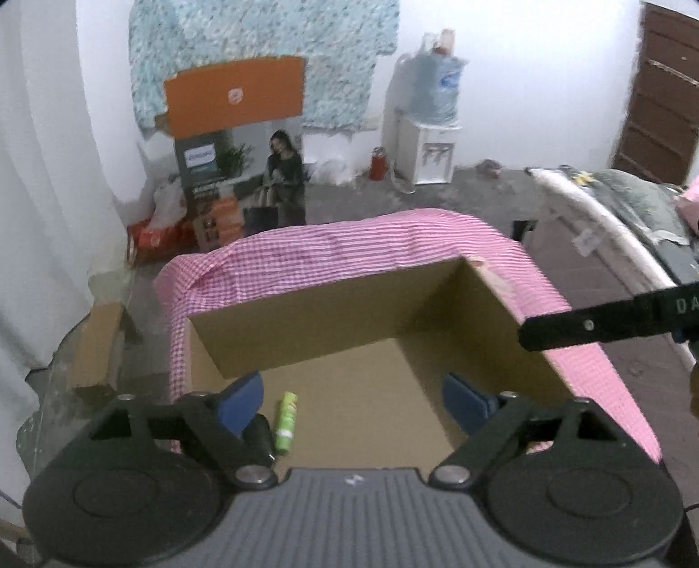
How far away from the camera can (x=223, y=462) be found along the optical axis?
6.5 centimetres

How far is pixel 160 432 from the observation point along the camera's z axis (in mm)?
83

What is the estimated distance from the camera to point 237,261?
0.506m

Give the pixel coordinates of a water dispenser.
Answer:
(433, 131)

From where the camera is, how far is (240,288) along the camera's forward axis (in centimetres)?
49.0

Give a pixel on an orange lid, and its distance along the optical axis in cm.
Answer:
[235, 96], 92.0 cm

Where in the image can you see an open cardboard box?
(305, 319)

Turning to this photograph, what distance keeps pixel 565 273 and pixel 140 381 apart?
1.320 meters

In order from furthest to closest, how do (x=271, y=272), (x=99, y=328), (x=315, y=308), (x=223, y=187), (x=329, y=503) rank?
(x=223, y=187) > (x=99, y=328) > (x=271, y=272) > (x=315, y=308) > (x=329, y=503)

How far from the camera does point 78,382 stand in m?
0.687

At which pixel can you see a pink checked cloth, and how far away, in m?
(333, 247), 0.539 m

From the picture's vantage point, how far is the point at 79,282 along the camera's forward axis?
3.581 feet

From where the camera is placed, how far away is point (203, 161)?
102.0 cm

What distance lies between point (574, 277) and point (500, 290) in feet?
1.336

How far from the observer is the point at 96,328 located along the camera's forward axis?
830mm

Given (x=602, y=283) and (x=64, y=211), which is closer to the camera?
(x=602, y=283)

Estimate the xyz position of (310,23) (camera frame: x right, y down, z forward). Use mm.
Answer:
(-187, -1265, 1312)

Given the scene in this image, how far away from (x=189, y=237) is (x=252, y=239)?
0.959 meters

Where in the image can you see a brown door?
(662, 103)

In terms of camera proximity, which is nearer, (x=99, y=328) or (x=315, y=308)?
(x=315, y=308)

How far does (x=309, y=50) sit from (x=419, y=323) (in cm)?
157.9

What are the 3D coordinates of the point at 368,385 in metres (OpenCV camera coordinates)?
(0.022, 0.114, 0.377)

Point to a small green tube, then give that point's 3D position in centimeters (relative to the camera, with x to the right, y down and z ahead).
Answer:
(285, 423), at (-6.5, 13.9, 32.5)
